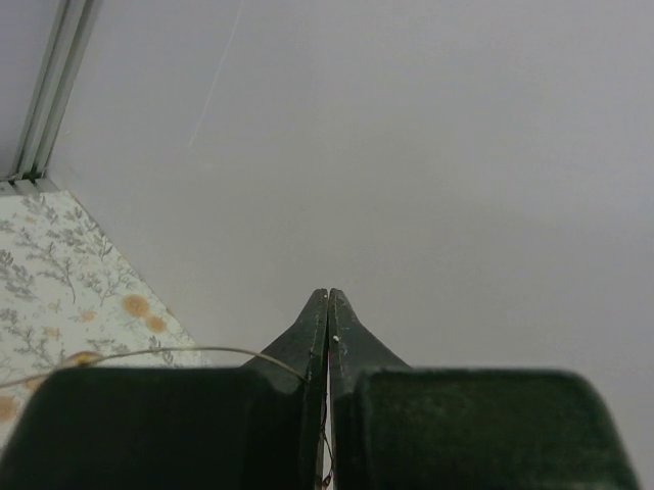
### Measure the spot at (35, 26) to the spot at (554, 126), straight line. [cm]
61.8 cm

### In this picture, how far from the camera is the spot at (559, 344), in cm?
38.1 cm

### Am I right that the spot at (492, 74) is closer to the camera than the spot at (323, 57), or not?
yes

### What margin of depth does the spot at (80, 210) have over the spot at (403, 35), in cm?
26.5 cm

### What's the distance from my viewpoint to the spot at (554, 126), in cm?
33.5 cm

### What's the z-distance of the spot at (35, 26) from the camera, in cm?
50.5 cm

